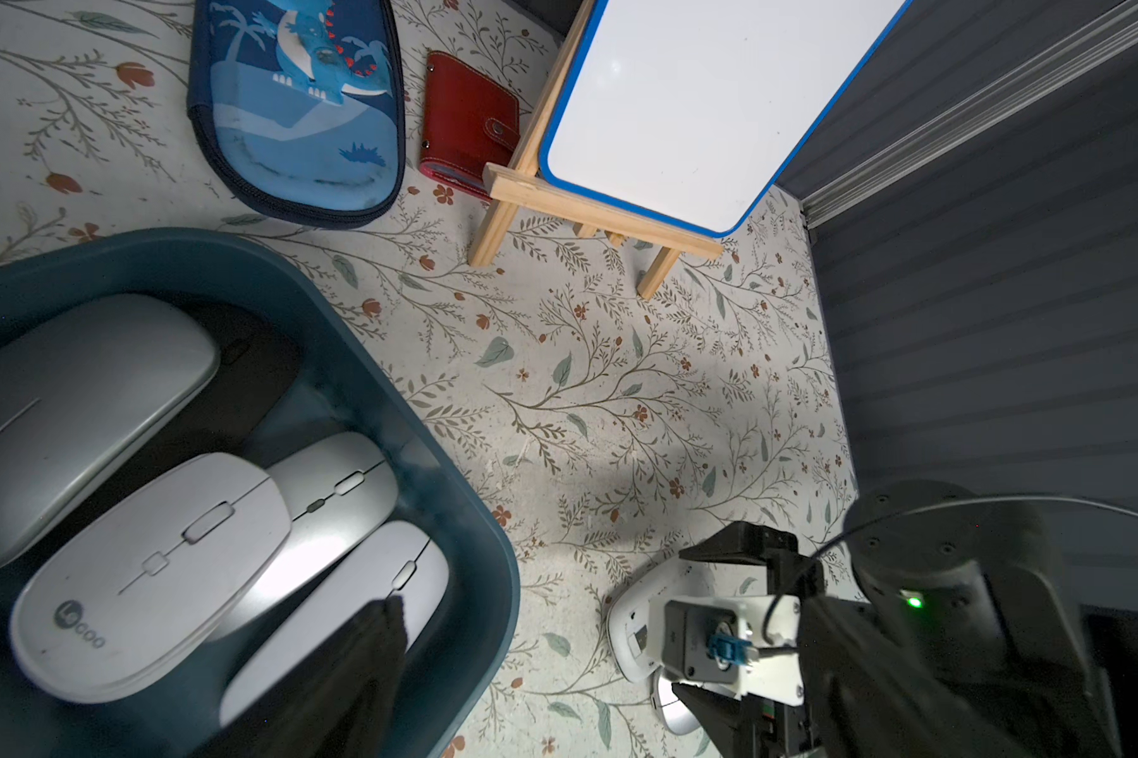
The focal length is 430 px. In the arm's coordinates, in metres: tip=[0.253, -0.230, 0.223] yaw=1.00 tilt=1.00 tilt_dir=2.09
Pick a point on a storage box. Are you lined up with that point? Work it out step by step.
Storage box: at (449, 472)
Where the gripper would land, going straight down: (402, 582)
Offset right in the picture ≈ 0.007 m
Offset up in the picture ≈ 0.052 m
Picture right, in the arm's axes = (cos(yaw), sin(yaw)) = (cos(1.00), sin(1.00)) = (0.540, 0.841)
Picture up, in the arm's axes = (-sin(yaw), cos(yaw)) = (-0.841, 0.540)
Move = offset right × picture right + offset up × picture up = 0.007 × (0.540, 0.841) + 0.052 × (-0.841, 0.540) = (-0.040, 0.034) m
Target = tip + move = (0.253, -0.230) + (-0.040, 0.034) = (0.213, -0.196) m
Length of the move = √((-0.040)² + 0.034²) = 0.052 m
Lined up (within 0.02 m)? 0.052 ≥ 0.02, so no
